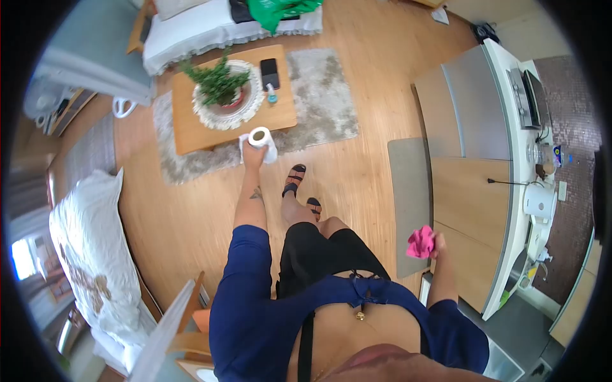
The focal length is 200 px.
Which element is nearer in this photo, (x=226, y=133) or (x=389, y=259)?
(x=226, y=133)

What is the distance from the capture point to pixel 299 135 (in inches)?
45.43

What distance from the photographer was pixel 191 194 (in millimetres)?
1162

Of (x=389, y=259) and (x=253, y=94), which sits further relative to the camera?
(x=389, y=259)

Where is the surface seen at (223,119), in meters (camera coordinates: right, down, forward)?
(-0.371, -0.336, 0.760)

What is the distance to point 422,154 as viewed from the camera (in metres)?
1.251

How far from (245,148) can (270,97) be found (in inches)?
11.11

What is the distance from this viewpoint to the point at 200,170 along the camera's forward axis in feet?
3.714

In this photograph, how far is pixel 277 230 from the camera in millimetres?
1262

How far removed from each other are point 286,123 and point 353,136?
557mm

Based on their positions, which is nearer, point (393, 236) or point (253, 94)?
point (253, 94)

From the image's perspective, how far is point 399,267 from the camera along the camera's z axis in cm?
141.4

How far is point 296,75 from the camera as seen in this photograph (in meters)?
1.089

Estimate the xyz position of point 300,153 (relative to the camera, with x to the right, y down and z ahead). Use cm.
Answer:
(-4.3, -26.3, 119.5)

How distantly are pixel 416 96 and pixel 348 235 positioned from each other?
1138 mm

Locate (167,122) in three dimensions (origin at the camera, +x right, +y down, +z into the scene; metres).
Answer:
(-0.974, -0.505, 1.028)

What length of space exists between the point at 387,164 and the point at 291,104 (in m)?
0.799

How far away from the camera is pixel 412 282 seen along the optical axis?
1439mm

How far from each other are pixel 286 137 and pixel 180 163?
2.404 ft

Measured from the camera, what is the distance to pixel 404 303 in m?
0.238

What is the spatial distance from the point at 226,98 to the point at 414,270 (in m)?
1.804
